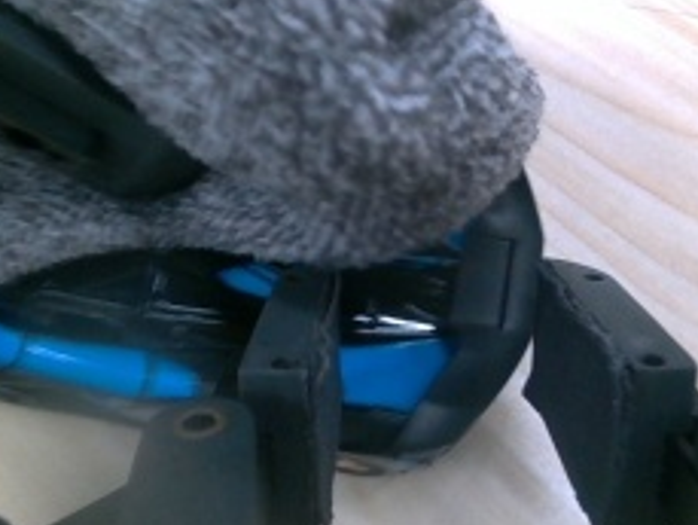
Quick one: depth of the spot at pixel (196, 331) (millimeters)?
Somewhere near 106 millimeters.
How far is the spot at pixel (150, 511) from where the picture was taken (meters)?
Approximately 0.053 meters.
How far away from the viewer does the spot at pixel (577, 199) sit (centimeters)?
Somewhere near 15.4 centimeters.
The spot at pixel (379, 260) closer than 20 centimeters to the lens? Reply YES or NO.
YES
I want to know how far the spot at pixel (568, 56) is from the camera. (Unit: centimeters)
The camera is 17.5 centimeters from the spot at pixel (568, 56).
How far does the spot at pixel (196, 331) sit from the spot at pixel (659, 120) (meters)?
I get 0.126 meters.
